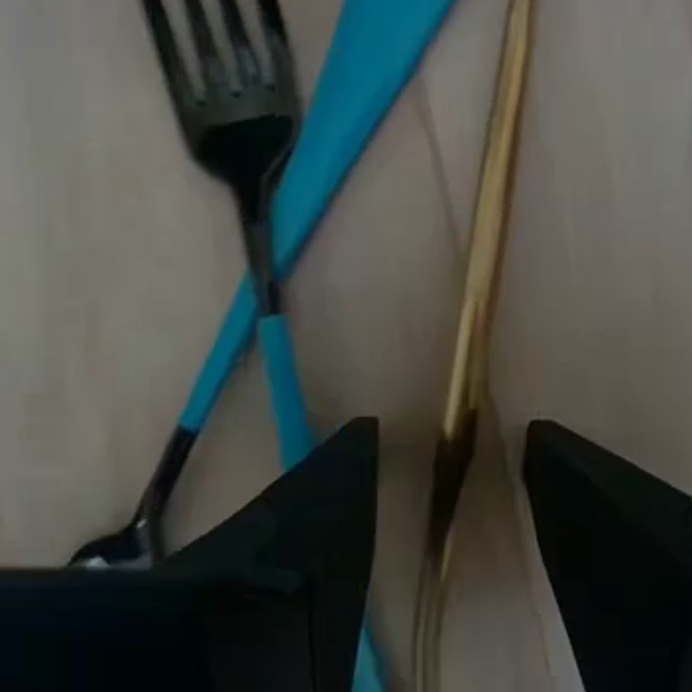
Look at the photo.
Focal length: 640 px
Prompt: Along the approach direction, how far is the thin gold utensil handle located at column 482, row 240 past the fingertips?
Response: Around 1 cm forward.

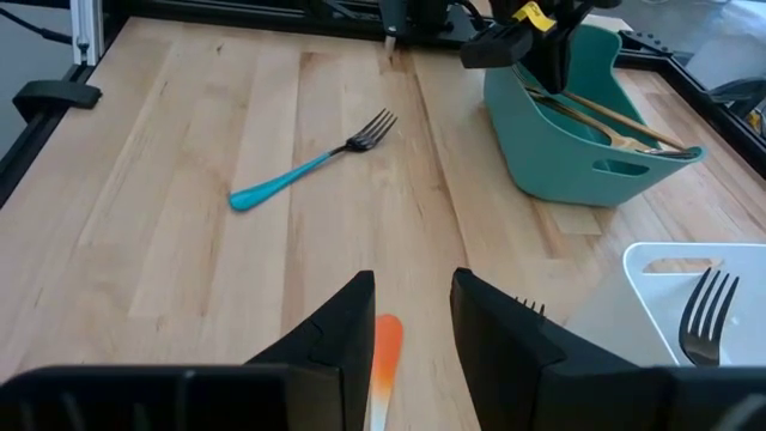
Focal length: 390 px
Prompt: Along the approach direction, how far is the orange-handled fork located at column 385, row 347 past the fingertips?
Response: Around 11 cm forward.

